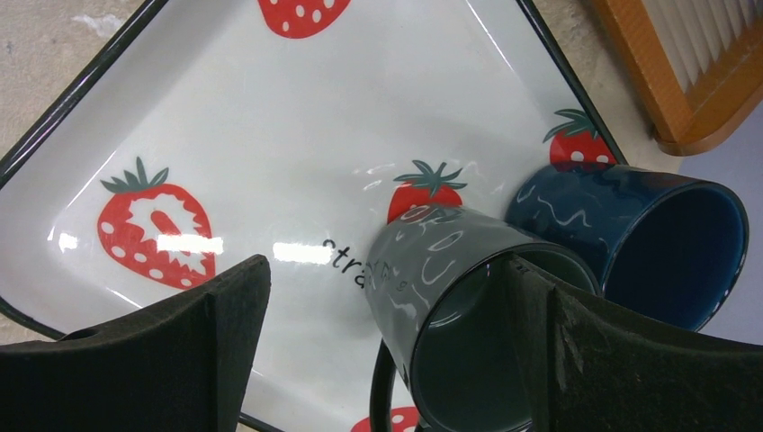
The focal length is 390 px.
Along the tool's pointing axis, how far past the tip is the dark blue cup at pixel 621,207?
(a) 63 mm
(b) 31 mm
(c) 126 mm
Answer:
b
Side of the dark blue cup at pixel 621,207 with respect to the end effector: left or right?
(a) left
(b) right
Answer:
b
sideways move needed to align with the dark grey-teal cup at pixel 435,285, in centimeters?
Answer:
Right: 2.0 cm
